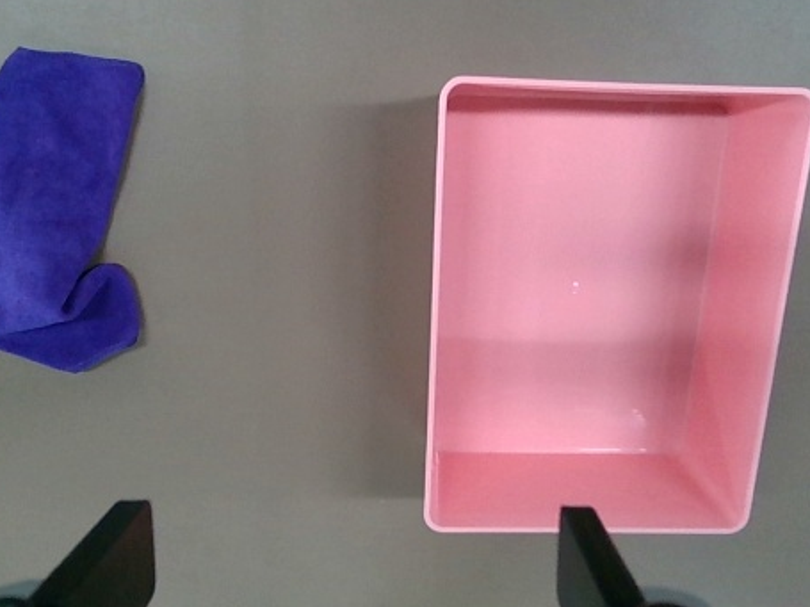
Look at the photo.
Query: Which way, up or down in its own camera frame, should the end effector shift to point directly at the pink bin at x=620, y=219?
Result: up
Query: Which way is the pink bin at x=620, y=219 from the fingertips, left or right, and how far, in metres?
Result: right by 0.182 m
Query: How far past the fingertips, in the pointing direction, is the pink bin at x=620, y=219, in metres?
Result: about 0.389 m
